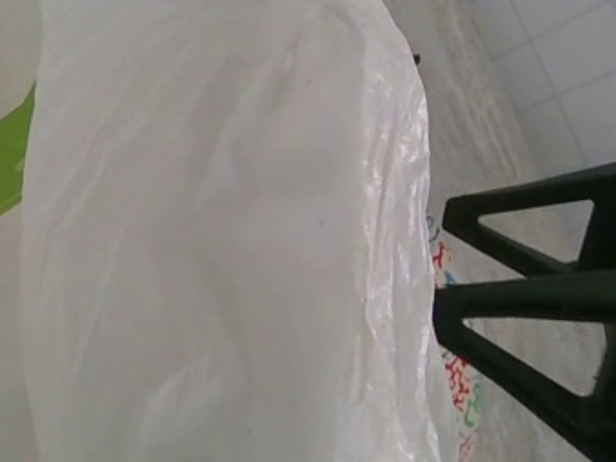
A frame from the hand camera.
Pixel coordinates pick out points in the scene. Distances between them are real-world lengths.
How far off is the point at (575, 111) from the point at (595, 259)? Tell me briefly.
About 49.7 centimetres apart.
Which is at a greater distance from the camera, the point at (595, 259) or the point at (466, 4)? Tell me briefly.
That's the point at (466, 4).
Estimate the true distance between the point at (466, 4) and the point at (476, 419). Tell me briefly.
Looks like 44.1 centimetres.
If I'm looking through this camera, how far away is the point at (558, 10)? Tell me briefly.
74.6 centimetres, roughly.
Now determine: the point at (502, 193) or the point at (476, 419), which is farther from the camera? Tell me briefly.
The point at (476, 419) is further away.
depth from camera for the point at (575, 111)
Tell me briefly.
Depth: 75.4 centimetres.
Tell me the distance between the point at (502, 193) and the point at (558, 10). Tell me briefly.
Approximately 52.1 centimetres.
